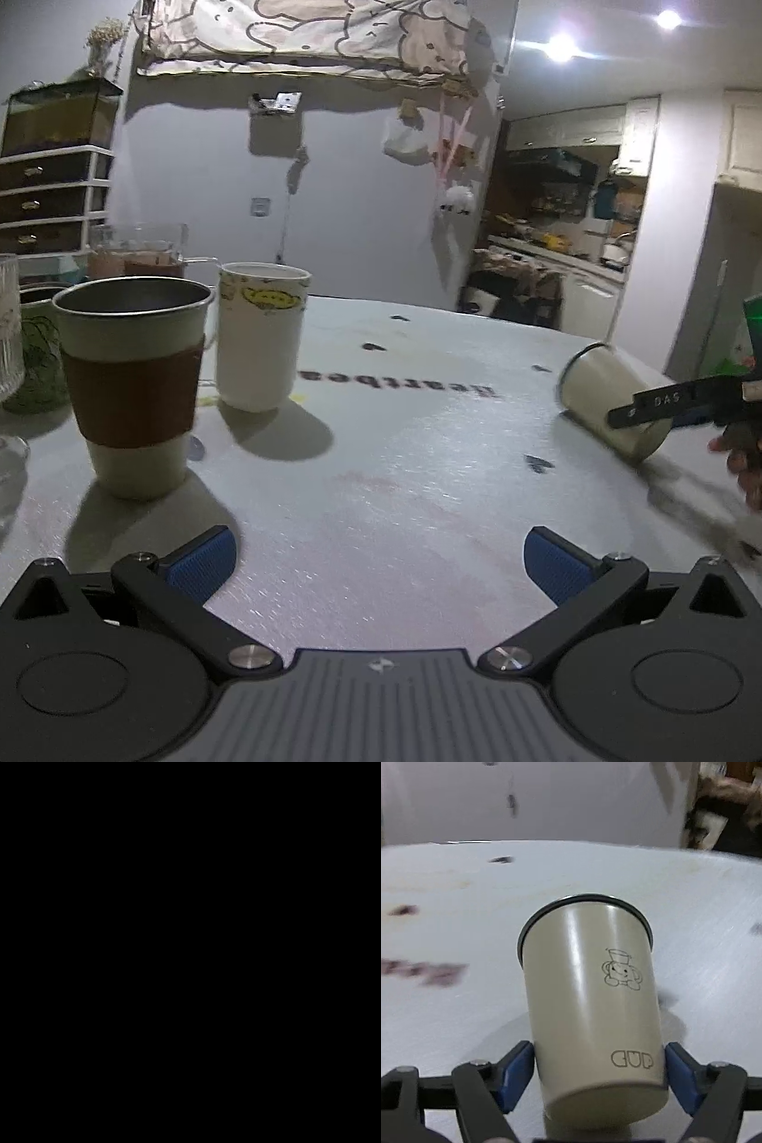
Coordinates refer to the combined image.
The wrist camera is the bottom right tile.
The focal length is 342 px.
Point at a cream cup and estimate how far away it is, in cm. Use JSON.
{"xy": [590, 995], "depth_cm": 12.8}
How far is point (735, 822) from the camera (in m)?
1.118
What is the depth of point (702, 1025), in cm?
22.8
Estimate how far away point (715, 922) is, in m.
0.350
